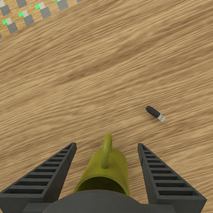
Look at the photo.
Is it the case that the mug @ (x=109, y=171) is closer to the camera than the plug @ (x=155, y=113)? yes
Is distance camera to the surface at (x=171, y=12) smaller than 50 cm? yes
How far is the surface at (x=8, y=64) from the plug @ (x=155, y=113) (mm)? Straight line: 284 mm.
